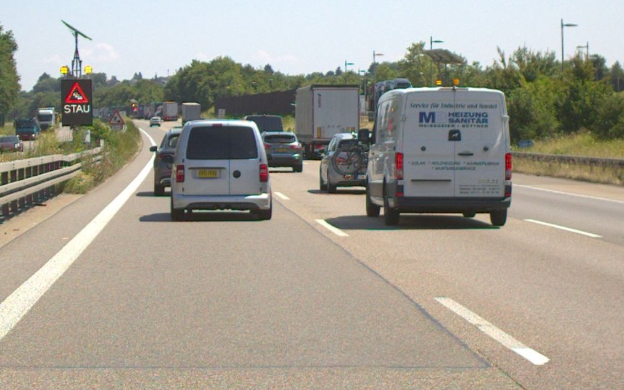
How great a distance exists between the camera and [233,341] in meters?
15.6

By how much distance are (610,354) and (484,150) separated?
60.8 ft

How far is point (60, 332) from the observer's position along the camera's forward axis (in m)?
16.2

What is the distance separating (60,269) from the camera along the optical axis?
23.6m

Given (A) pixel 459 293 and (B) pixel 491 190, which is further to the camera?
(B) pixel 491 190

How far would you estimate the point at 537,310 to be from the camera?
18633mm

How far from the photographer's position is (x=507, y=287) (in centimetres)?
2129

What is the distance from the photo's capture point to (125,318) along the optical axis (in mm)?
17425

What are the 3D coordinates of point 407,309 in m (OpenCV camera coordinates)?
(0.84, 0.99, 18.56)

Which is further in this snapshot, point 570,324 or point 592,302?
point 592,302

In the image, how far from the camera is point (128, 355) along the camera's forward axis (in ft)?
47.8

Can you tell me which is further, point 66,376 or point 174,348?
point 174,348

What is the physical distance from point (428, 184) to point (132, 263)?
370 inches

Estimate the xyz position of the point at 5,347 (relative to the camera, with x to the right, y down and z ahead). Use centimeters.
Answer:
(-219, 108, 1501)

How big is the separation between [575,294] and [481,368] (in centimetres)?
638

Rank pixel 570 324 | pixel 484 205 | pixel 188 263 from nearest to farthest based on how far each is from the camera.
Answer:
pixel 570 324 → pixel 188 263 → pixel 484 205

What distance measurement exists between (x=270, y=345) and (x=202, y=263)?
963 cm

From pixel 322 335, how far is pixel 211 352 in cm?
158

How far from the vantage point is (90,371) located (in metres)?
13.7

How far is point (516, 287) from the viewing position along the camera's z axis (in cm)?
2121

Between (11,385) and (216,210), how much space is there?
76.1 feet

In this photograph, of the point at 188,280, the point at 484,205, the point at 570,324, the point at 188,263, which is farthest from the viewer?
the point at 484,205

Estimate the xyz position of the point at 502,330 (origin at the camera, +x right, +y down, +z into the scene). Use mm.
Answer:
(1493, 1058, 16703)
